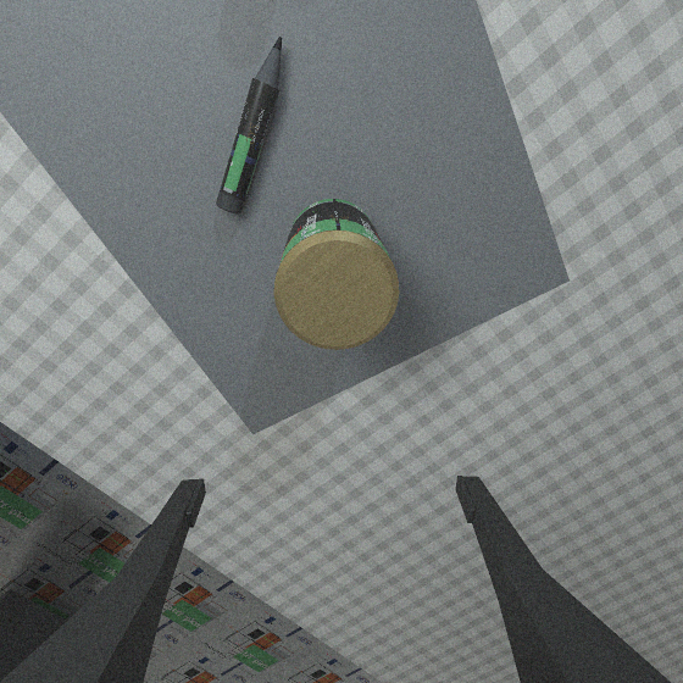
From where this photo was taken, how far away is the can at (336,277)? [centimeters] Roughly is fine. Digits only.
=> 23
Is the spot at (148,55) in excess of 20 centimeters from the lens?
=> Yep
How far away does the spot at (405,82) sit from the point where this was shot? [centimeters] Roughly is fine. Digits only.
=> 30
